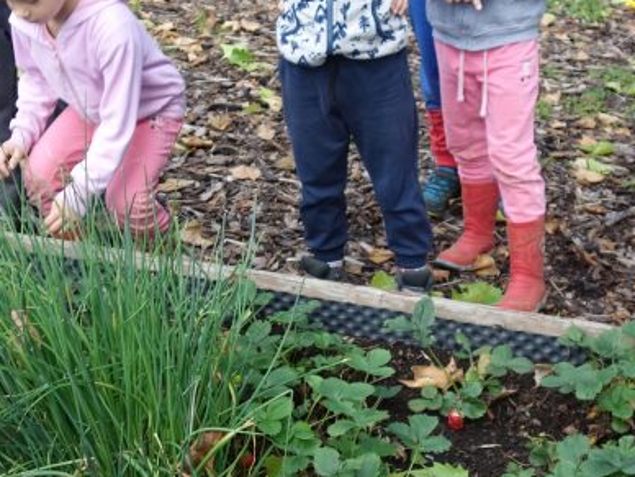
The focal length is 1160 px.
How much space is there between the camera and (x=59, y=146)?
337 cm

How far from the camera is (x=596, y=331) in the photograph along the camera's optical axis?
281 centimetres

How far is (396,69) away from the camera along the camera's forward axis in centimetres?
332

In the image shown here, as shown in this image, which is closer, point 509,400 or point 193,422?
point 193,422

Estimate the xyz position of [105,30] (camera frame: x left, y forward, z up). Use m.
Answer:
(0.58, 3.16, 0.57)

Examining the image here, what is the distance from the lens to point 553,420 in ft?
8.88

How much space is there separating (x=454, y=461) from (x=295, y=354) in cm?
51

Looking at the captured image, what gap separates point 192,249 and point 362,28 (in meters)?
0.80

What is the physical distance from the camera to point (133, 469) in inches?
86.6

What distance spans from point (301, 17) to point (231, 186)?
1291 millimetres

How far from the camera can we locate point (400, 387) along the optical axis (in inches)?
110

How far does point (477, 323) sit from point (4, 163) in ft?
4.36

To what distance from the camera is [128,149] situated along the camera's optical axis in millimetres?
3403

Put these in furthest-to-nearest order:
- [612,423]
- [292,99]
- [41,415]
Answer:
1. [292,99]
2. [612,423]
3. [41,415]

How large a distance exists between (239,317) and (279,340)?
245 mm

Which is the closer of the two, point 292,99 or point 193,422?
point 193,422

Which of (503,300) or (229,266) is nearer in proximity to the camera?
(229,266)

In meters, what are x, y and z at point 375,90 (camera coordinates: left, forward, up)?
(-0.17, 3.32, 0.42)

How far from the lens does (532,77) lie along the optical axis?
3.43m

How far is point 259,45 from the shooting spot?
18.6ft

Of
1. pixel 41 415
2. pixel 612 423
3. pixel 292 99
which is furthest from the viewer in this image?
pixel 292 99

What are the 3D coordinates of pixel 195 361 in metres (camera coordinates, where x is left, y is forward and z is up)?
(0.24, 2.30, -0.24)

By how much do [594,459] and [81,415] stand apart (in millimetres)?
1007
